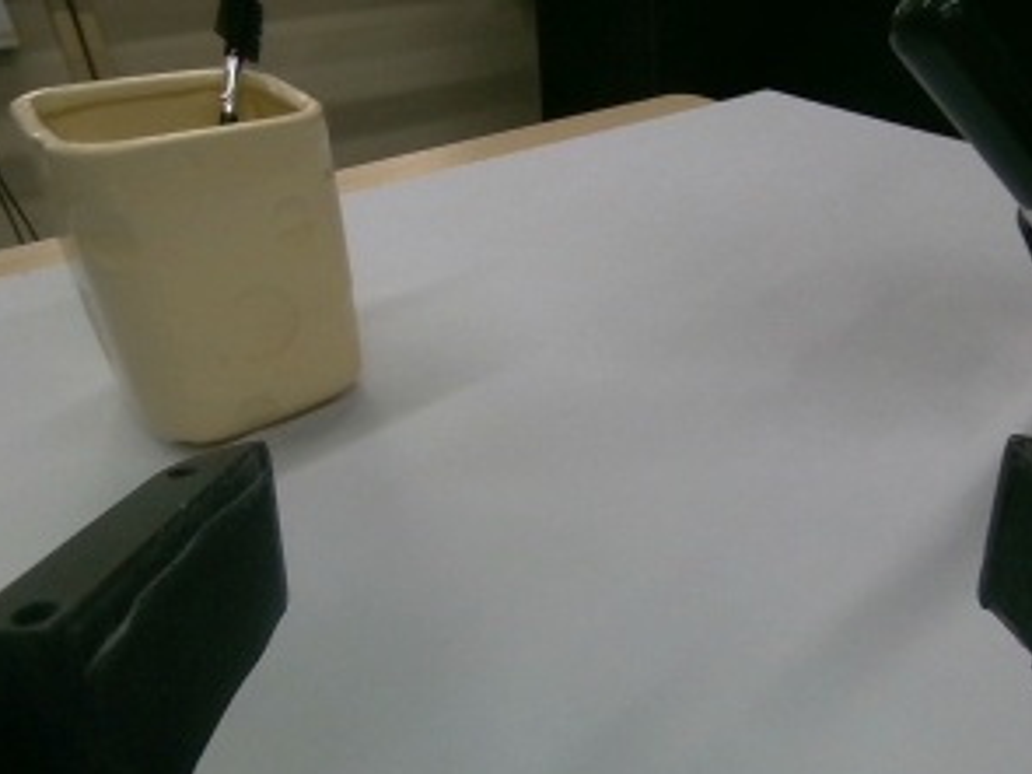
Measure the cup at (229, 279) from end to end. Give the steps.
Real size ≈ 13.0 cm
Endpoints: (153, 77), (281, 418)
Size in the image = √((281 − 153)² + (418 − 77)²) = 364 px
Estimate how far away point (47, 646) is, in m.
0.06
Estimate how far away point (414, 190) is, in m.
0.48
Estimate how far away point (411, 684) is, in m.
0.20
